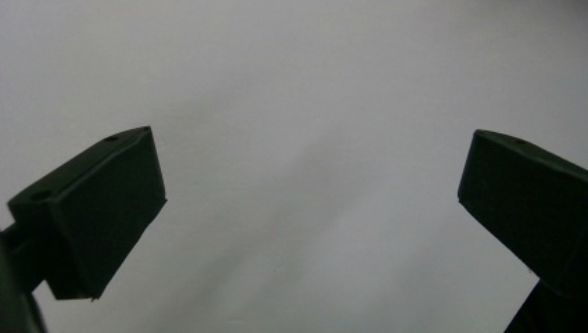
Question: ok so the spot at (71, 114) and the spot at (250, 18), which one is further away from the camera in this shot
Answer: the spot at (250, 18)

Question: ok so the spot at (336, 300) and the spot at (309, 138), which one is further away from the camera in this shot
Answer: the spot at (309, 138)

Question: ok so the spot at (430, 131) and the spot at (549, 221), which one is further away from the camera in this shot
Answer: the spot at (430, 131)

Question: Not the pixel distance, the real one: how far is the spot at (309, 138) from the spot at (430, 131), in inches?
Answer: roughly 3 in

